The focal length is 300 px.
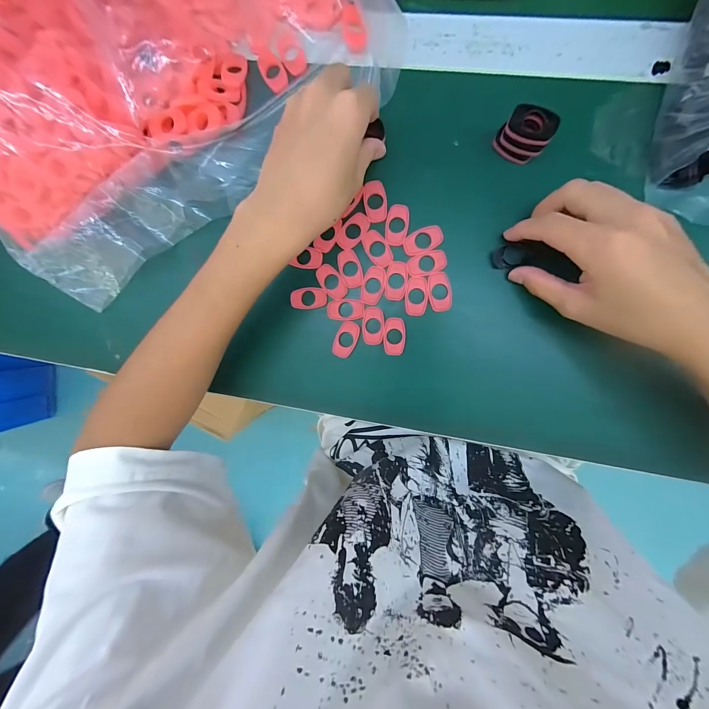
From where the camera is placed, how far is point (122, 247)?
25.5cm

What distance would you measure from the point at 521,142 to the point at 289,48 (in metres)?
0.200

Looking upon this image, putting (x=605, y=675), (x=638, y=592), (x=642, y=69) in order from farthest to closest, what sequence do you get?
(x=642, y=69)
(x=638, y=592)
(x=605, y=675)

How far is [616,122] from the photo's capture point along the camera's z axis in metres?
0.227

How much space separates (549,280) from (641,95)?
0.516 ft

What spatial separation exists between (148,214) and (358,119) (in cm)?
20.1

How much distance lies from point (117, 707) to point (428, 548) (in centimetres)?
21.2

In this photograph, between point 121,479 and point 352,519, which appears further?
point 352,519

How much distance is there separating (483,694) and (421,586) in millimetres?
71

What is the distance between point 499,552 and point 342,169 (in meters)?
0.320

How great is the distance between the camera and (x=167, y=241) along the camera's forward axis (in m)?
0.272

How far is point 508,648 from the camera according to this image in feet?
0.608

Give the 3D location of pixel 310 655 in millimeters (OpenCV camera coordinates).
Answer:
(-25, 167, 166)

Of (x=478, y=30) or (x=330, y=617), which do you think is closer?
(x=330, y=617)

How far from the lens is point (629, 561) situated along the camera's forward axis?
214 millimetres

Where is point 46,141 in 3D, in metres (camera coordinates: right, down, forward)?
(-0.231, -0.160, 0.225)

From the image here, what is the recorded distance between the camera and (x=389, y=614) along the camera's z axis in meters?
0.214

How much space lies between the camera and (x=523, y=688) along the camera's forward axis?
0.168 m

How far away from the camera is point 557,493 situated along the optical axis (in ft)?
0.933

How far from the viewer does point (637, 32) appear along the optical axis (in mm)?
218

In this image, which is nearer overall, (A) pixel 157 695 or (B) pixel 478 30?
(A) pixel 157 695

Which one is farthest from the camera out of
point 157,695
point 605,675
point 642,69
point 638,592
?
point 642,69

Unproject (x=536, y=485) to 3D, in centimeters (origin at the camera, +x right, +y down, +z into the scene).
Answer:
(18.6, 13.3, 30.5)
